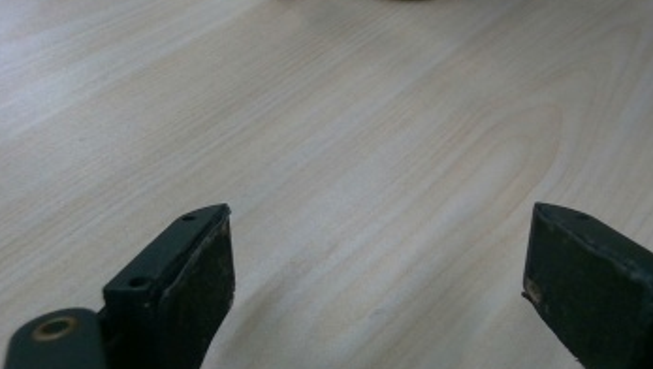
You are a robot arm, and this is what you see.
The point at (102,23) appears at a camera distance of 18.3 centimetres.
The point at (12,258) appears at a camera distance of 12.4 centimetres.
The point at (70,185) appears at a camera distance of 13.8 centimetres.
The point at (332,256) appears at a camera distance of 12.4 centimetres.
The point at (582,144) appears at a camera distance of 14.9 centimetres.
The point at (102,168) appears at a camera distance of 14.2 centimetres.
